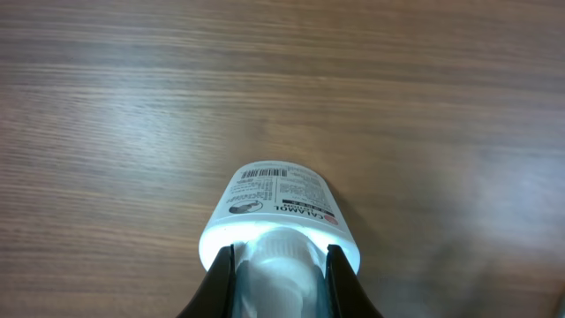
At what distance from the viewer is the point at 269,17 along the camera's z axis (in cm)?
20.0

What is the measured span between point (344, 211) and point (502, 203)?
0.405ft

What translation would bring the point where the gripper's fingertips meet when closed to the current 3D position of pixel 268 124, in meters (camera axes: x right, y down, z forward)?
(-0.009, -0.058, 0.105)

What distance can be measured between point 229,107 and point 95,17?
10.7 cm

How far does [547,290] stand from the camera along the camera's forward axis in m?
0.220

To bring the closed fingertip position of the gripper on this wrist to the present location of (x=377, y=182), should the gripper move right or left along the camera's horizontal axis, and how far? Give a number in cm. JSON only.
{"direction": "right", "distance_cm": 6.9}

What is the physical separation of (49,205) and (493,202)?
31.7 centimetres

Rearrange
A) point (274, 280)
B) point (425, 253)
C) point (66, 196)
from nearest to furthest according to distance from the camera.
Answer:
point (274, 280), point (66, 196), point (425, 253)

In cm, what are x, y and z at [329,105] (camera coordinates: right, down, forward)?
(3.3, -3.9, 20.4)

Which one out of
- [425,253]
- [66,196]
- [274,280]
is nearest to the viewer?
[274,280]

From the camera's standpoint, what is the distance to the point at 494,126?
0.704 ft

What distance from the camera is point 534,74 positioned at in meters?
0.217

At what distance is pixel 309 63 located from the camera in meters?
0.203

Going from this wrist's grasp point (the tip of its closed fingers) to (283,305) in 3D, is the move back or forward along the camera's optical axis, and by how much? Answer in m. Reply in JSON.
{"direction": "back", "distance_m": 0.025}

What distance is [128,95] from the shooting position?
192mm

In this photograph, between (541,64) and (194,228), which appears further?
(541,64)

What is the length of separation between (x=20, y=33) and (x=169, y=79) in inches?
3.90

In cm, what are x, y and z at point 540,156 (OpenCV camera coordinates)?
(19.8, -0.2, 21.8)

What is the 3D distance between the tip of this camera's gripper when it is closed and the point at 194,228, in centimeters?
11.9

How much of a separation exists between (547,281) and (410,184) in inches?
5.33

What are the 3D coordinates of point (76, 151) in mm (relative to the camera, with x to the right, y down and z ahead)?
(-138, -6, 190)

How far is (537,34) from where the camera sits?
8.52 inches

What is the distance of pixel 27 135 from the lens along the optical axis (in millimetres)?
187

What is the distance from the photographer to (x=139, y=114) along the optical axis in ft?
0.634

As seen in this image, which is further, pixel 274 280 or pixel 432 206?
pixel 432 206

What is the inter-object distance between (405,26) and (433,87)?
0.163 feet
